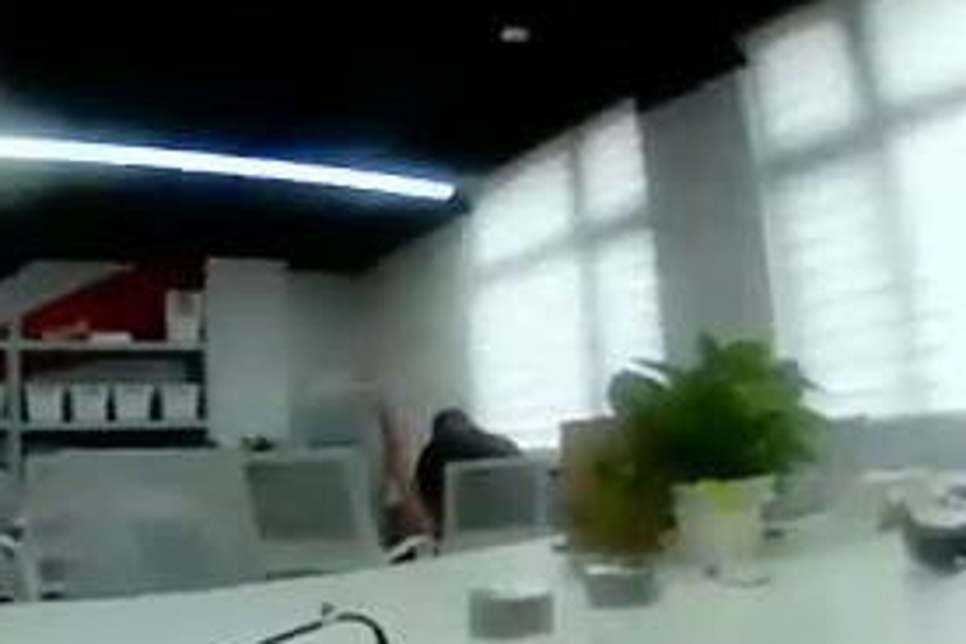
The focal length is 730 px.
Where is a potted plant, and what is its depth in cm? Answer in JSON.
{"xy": [715, 428], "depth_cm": 114.6}
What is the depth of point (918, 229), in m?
2.429
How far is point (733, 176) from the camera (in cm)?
312.1
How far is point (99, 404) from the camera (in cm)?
438.7
